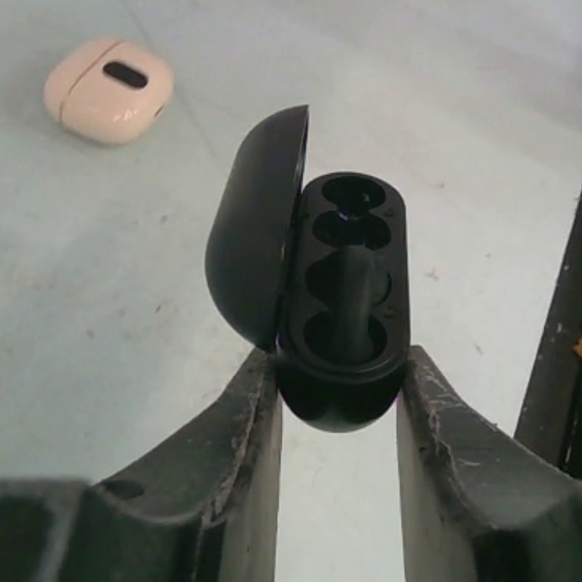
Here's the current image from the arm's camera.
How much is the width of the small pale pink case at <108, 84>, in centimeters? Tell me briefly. About 4.4 centimetres.
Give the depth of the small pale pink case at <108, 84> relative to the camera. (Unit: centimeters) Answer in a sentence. It's 28.3 centimetres away.
